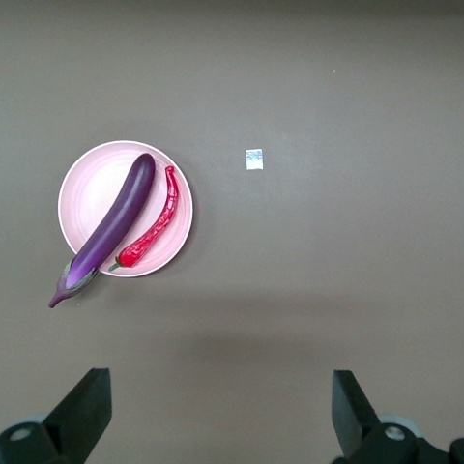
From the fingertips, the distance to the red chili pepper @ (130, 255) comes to 41cm.
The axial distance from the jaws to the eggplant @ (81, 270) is 35cm.
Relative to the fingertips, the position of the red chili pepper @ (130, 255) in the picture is higher.
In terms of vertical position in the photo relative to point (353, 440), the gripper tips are further up.
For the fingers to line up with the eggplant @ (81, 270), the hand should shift 22cm left.
